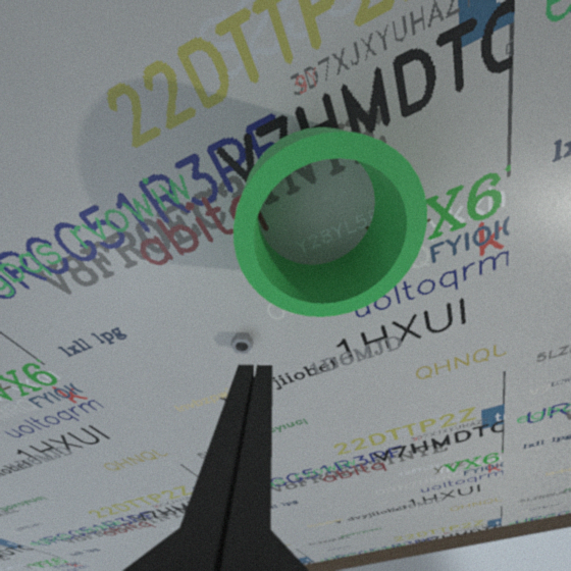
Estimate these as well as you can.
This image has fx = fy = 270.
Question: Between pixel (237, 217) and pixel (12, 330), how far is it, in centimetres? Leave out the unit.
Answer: 22.3

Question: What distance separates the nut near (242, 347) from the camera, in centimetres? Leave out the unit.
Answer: 23.0

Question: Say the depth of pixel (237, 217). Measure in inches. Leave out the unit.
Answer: 5.0

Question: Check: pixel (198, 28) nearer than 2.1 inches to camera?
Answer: no

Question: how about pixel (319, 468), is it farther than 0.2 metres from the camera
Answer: yes

